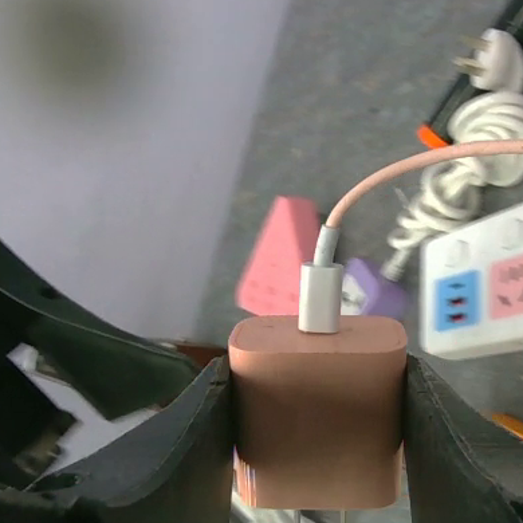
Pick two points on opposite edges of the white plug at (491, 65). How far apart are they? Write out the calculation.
True size ≈ 3.5 cm
Opposite edges: (490, 90), (493, 29)
Size in pixels = √((493 - 490)² + (90 - 29)²) = 61 px
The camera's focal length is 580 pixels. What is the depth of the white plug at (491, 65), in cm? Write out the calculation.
Distance = focal length · true size / size in pixels = 580 · 3.5 / 61 = 33.3 cm
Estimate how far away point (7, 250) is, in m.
0.256
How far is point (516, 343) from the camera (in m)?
0.324
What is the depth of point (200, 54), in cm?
78.0
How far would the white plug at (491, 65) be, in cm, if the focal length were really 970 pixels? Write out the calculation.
Distance = focal length · true size / size in pixels = 970 · 3.5 / 61 = 55.7 cm
